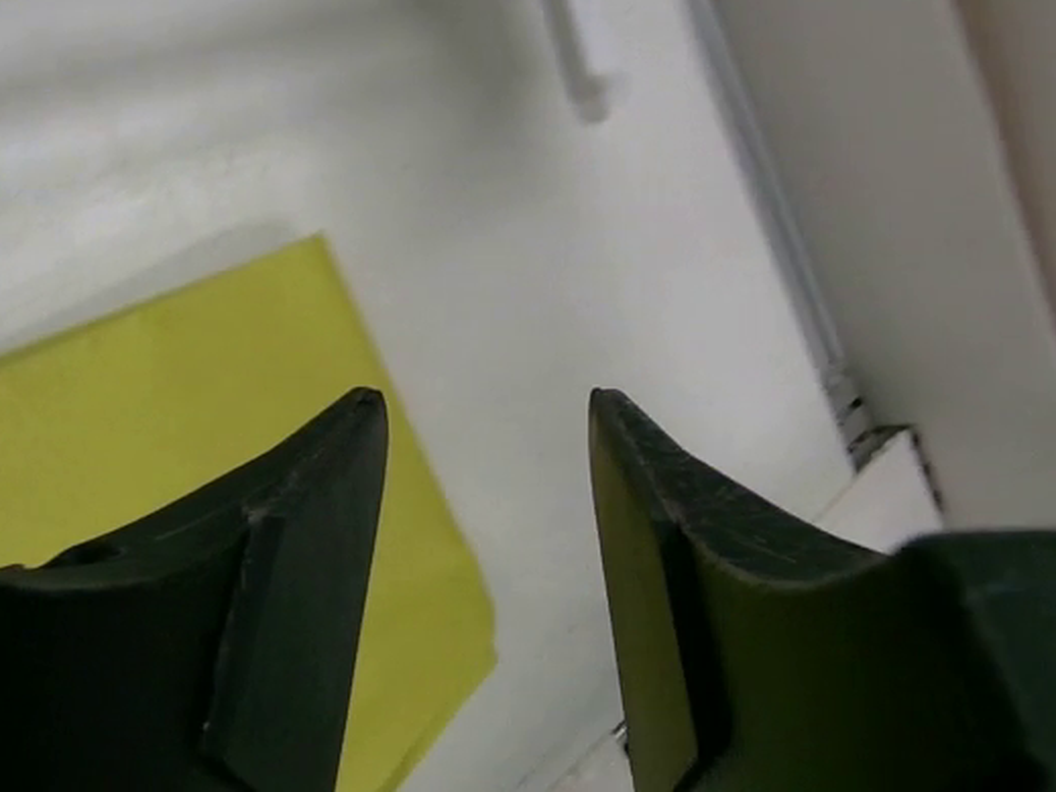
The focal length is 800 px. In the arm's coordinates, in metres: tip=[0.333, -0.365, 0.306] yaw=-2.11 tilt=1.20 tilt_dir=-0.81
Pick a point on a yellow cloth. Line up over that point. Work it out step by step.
Yellow cloth: at (25, 455)
Going straight down, the gripper lands at: (176, 458)
Gap right in the image ≈ -0.062 m
Gap up in the image ≈ 0.000 m
Image right, in the arm's axes = (cos(yaw), sin(yaw)) = (cos(-2.11), sin(-2.11)) = (-0.513, -0.858)
Image up, in the arm's axes = (-sin(yaw), cos(yaw)) = (0.858, -0.513)
Move = gap right * image right + gap up * image up = -0.062 * (-0.513, -0.858) + 0.000 * (0.858, -0.513) = (0.032, 0.053) m
New position = tip + move = (0.333, -0.365) + (0.032, 0.053) = (0.365, -0.312) m
Length of the move = sqrt(0.032^2 + 0.053^2) = 0.062 m
Lined up before the move (within 0.02 m)? 0.062 >= 0.02, so no
